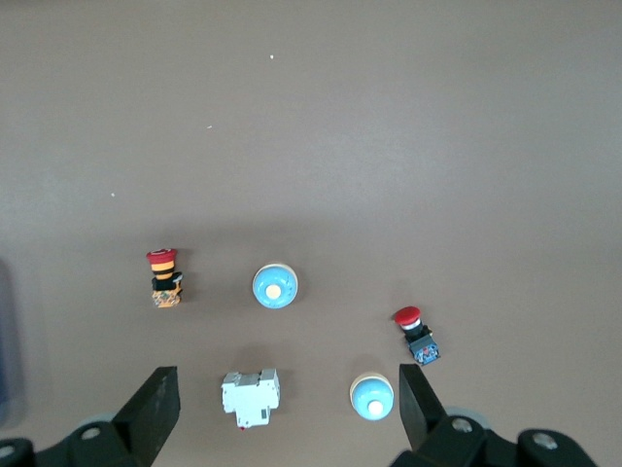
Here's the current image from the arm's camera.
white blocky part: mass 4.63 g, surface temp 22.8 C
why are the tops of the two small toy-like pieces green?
They aren't green, both pieces have red tops.
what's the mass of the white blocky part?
The white blocky part has a mass of 4.63 g.
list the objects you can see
Two blue and white round things, a white blocky part, two small toy-like pieces with red tops, and the black gripper fingers.
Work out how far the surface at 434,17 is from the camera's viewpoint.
about 20.1 in
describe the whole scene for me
The camera looks down at a plain grey-beige surface with a few small objects spread over its lower half. There are two round blue and white items, a white blocky part and two small colorful pieces with red tops. Black gripper fingers come in from the bottom corners.
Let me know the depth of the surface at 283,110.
about 20.5 in
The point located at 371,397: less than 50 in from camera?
yes
